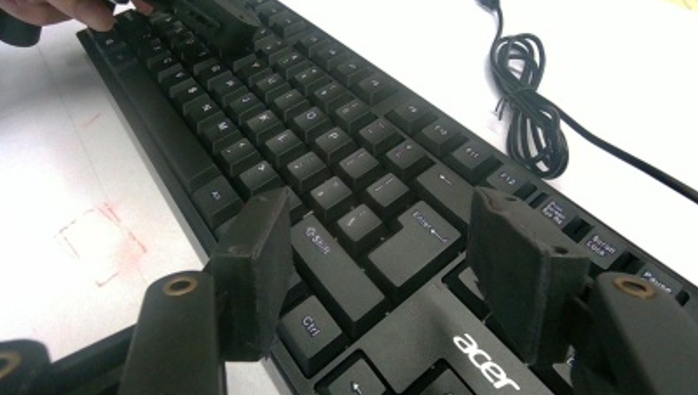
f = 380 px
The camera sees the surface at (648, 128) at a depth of 20.8 centimeters.
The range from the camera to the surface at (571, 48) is 25.5 centimeters.
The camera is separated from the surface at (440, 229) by 14.5 centimeters.
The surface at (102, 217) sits 18.3 centimeters from the camera.
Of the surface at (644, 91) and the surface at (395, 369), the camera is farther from the surface at (644, 91).
